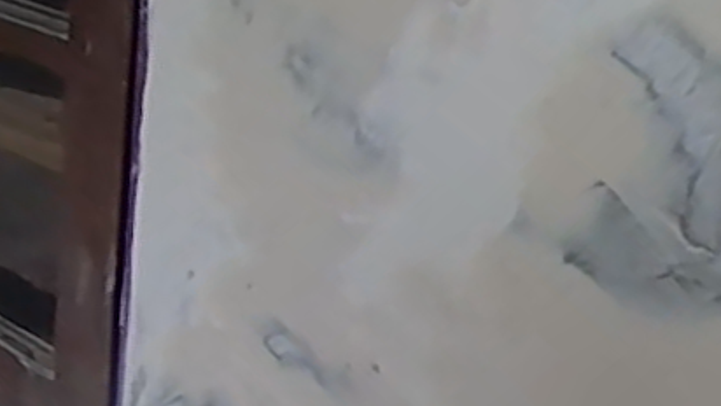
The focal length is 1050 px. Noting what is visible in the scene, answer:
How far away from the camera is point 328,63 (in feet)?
1.491

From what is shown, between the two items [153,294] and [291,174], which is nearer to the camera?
[291,174]

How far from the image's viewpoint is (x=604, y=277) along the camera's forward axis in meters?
0.396

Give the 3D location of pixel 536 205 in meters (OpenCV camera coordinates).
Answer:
(0.067, 0.001, 0.406)

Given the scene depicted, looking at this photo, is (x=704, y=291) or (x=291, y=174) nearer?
(x=704, y=291)

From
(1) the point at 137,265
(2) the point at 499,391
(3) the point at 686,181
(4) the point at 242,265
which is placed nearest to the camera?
(3) the point at 686,181

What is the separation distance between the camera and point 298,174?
1.552 ft

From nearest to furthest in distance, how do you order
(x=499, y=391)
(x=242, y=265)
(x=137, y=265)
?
(x=499, y=391) → (x=242, y=265) → (x=137, y=265)

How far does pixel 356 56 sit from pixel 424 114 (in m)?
0.042

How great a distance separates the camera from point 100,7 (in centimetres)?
57.8

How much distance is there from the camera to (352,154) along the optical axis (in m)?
0.452

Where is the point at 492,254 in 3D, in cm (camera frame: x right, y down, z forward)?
(5.2, 2.0, 41.9)

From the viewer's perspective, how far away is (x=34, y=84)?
647 mm

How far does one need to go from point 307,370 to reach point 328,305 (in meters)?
0.043

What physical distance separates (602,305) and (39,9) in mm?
377

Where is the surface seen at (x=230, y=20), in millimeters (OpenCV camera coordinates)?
(-59, -83, 479)

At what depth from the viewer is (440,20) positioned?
41.7 centimetres

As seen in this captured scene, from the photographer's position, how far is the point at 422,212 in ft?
1.433

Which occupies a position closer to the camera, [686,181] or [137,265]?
[686,181]

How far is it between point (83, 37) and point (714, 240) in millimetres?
361

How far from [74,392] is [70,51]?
222mm

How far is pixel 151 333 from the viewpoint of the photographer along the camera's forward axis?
0.550m

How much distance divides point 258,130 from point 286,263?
0.062 metres
